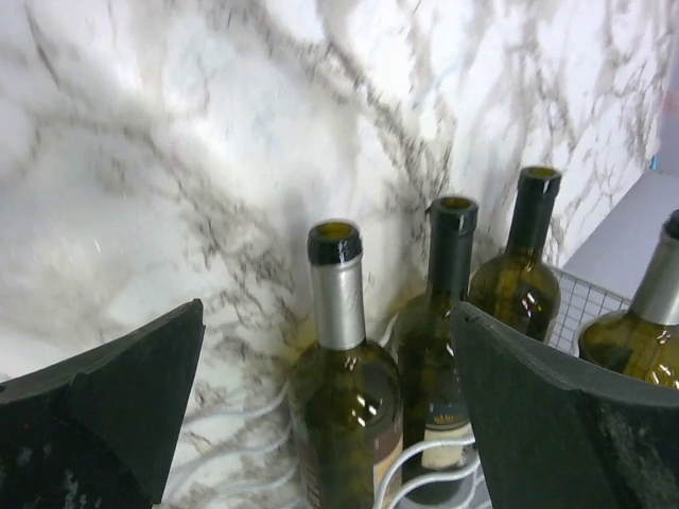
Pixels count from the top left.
**Question:** Relative to the dark green wine bottle at <422, 338>, does the gripper go away from or toward it when sliding slightly right in the camera's view?
**Answer:** Toward

**Question:** When packing items in order from the camera's right side to its left side, would the gripper be packed after the dark green wine bottle at <422, 338>?
**Answer:** Yes

